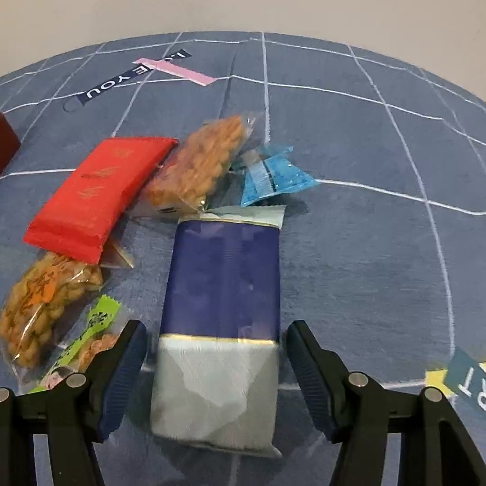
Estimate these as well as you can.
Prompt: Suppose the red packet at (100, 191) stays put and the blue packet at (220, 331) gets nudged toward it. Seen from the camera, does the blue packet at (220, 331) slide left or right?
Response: Left.

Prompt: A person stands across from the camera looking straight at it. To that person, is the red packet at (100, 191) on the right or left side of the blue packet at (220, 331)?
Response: Right.

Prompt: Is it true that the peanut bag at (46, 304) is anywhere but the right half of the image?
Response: Yes.

